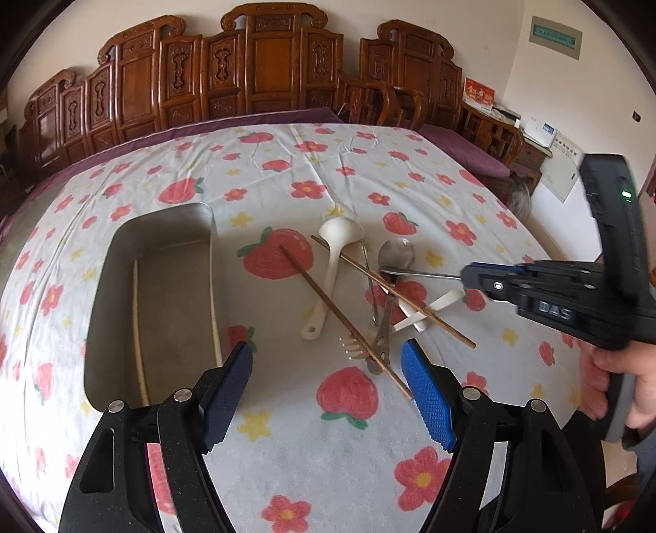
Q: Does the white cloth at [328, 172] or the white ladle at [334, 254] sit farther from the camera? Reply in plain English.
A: The white cloth is farther.
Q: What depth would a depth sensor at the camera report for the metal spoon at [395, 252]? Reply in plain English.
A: 275 millimetres.
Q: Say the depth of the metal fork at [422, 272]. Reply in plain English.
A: The camera is 281 millimetres from the metal fork at [422, 272].
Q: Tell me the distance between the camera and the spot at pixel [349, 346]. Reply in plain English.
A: Maybe 216 millimetres.
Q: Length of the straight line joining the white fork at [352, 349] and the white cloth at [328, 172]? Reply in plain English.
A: Roughly 312 millimetres in a straight line.
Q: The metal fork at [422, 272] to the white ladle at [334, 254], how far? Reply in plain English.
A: Roughly 107 millimetres in a straight line.
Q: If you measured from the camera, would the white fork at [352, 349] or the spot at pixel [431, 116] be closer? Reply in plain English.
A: Should be the white fork at [352, 349].
